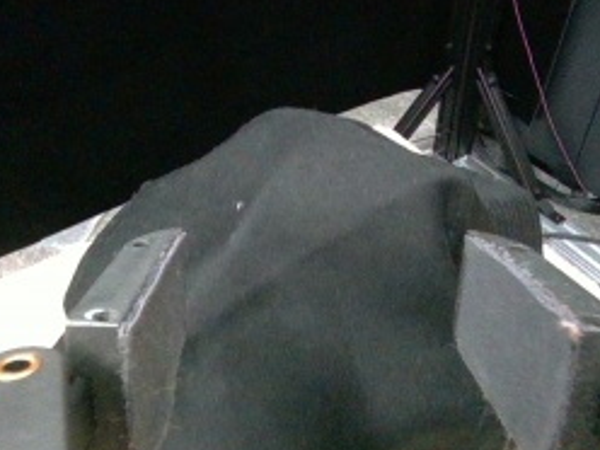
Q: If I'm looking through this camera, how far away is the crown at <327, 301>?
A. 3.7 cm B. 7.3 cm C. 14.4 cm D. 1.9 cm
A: C
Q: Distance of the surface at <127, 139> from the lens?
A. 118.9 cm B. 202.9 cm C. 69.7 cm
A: A
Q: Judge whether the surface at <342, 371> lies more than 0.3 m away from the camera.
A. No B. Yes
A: A
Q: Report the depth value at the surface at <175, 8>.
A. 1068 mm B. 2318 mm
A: A
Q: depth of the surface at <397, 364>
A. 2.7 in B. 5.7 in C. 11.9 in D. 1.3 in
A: B
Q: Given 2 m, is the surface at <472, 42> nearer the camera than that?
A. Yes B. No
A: A
